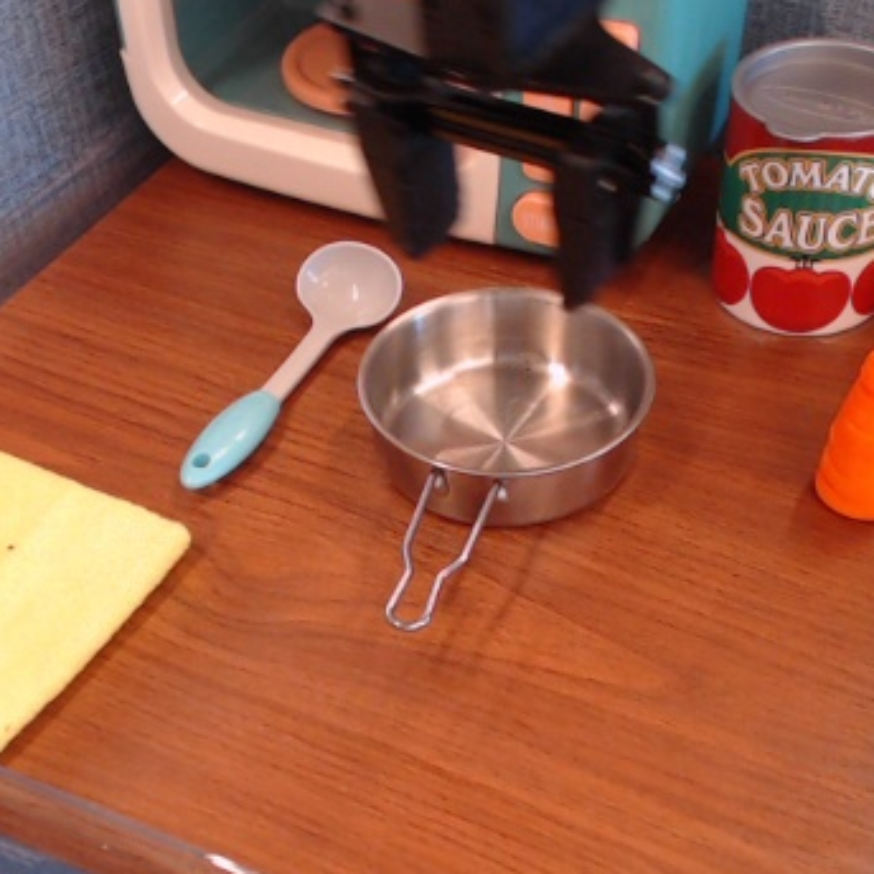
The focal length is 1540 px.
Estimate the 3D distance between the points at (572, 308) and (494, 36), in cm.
7.7
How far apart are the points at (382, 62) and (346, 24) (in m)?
0.013
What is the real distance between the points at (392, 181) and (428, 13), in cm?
5.5
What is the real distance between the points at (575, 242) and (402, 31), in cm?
6.9
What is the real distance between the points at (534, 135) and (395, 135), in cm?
4.1
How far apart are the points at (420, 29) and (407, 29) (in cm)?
1.7
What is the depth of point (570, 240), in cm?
39.1
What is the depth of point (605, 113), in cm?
37.5
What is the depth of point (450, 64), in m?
0.377
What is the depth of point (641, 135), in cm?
36.9
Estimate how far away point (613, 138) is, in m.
0.371
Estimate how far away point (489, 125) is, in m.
0.393
